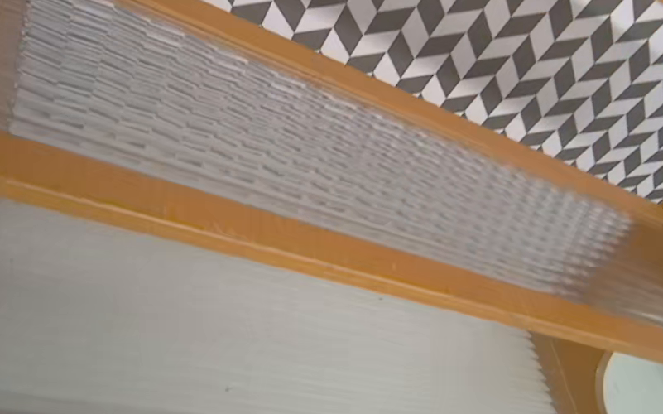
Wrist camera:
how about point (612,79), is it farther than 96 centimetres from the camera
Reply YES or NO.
NO
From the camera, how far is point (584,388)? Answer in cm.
Approximately 49.7 centimetres.
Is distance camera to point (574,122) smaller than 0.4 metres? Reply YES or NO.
NO
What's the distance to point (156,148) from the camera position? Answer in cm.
It's roughly 21.8 centimetres from the lens.
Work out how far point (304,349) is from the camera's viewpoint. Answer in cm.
Looks like 39.3 centimetres.
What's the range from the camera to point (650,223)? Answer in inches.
17.8 inches.
